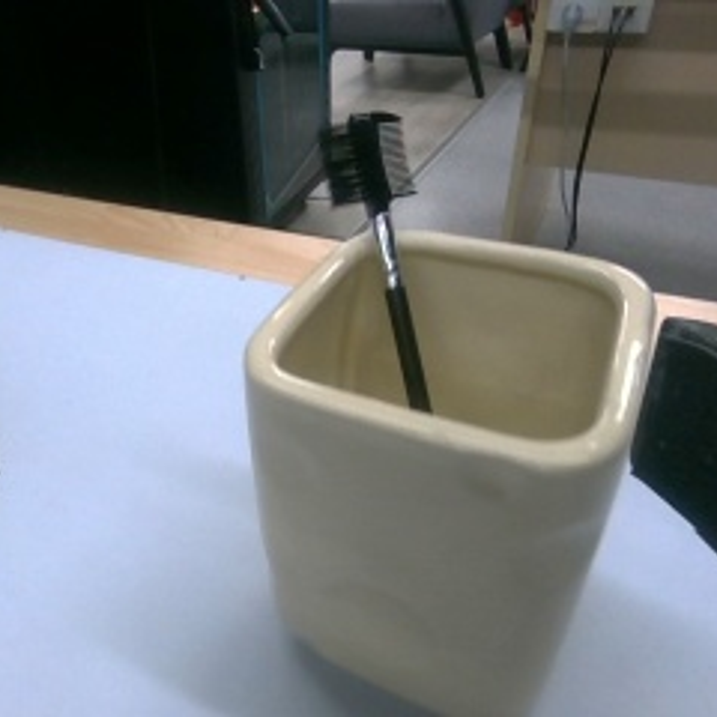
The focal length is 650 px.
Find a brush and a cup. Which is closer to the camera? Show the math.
Brush: pixel (389, 249), depth ≈ 17.6 cm
Cup: pixel (446, 461), depth ≈ 12.3 cm
Compare the depths: 12.3 < 17.6
Closer to the camera: cup
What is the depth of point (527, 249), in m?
0.17
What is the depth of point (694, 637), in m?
0.19
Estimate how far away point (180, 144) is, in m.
1.49
